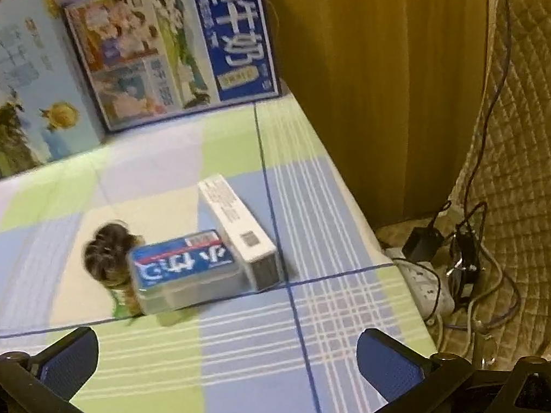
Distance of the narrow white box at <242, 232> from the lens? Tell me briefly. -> 33.8 cm or so.
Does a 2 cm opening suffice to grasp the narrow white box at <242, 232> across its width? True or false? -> False
